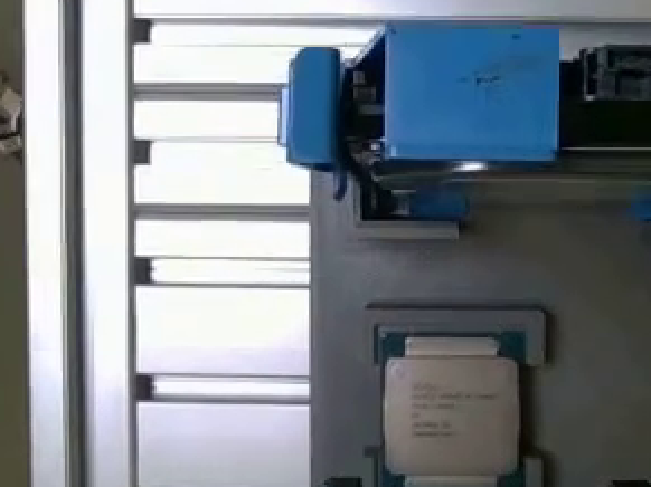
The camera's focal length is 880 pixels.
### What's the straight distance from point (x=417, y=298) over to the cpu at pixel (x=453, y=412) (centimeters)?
3.8 cm

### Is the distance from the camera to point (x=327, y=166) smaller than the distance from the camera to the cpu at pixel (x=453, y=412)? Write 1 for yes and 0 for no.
1

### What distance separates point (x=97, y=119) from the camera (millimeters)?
299 mm

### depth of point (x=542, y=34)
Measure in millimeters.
125 mm

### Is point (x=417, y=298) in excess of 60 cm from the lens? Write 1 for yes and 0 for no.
0

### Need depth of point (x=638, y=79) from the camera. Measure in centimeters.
12.9 cm

